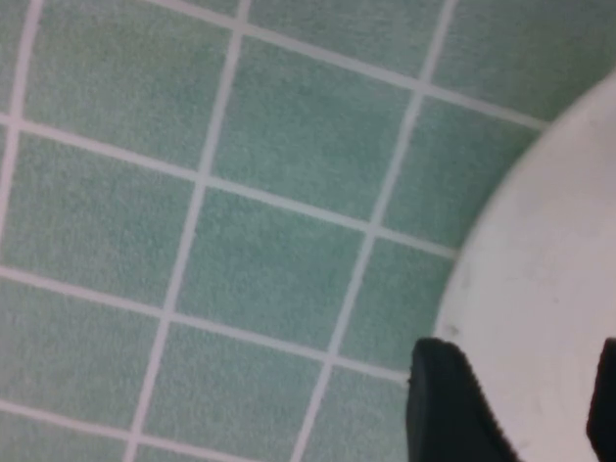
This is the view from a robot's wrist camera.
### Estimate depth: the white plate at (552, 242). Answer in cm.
about 16.9 centimetres

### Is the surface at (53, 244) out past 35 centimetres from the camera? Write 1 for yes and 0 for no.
0

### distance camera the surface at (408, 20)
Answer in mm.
about 156 millimetres

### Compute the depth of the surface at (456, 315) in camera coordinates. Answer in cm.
about 17.2 centimetres

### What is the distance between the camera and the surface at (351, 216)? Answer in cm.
about 16.6 centimetres

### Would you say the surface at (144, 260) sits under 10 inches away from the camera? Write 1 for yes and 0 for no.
1

